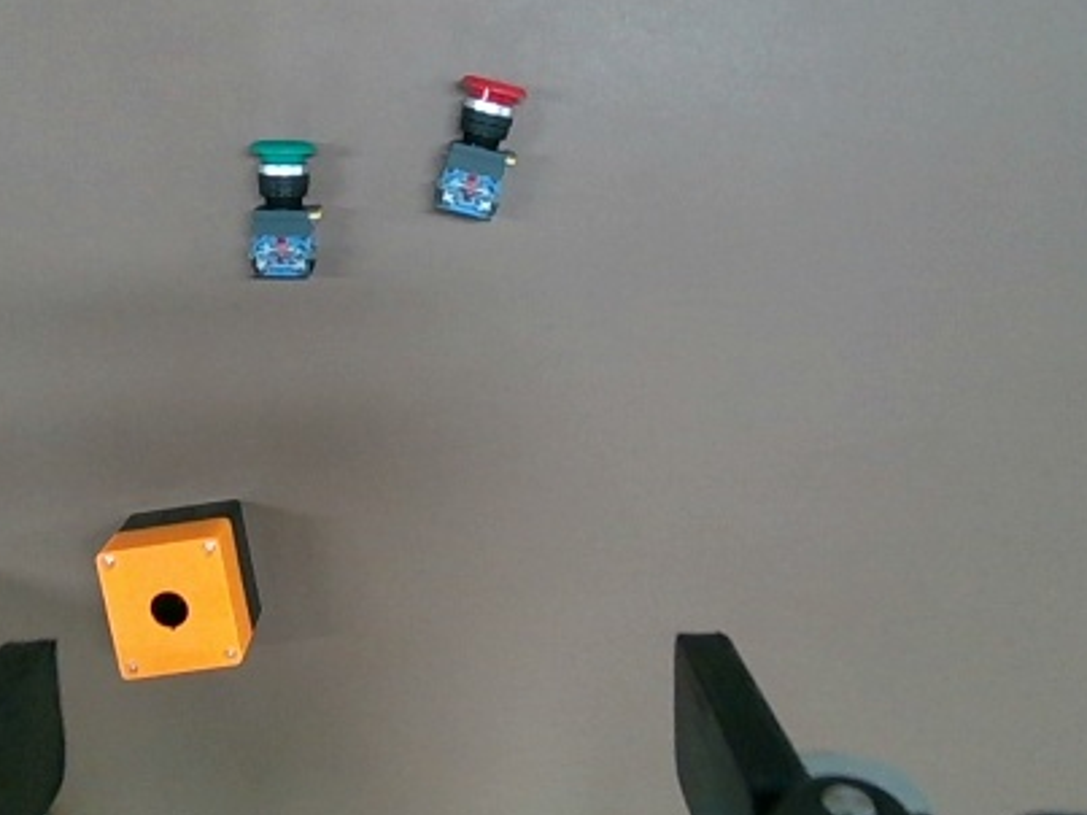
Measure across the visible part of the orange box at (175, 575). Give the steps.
Real span ≈ 9.5 cm
Opposite edges: (163, 511), (194, 670)
Apparent span = √((194 − 163)² + (670 − 511)²) = 162 px
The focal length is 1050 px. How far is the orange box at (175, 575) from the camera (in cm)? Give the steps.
Distance = focal length × real span ÷ apparent span = 1050 × 9.5 ÷ 162 = 61.6 cm
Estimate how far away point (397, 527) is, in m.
0.65
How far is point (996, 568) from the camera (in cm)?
64.6
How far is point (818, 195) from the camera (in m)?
0.62
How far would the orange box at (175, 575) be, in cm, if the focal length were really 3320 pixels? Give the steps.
Distance = focal length × real span ÷ apparent span = 3320 × 9.5 ÷ 162 = 194.7 cm
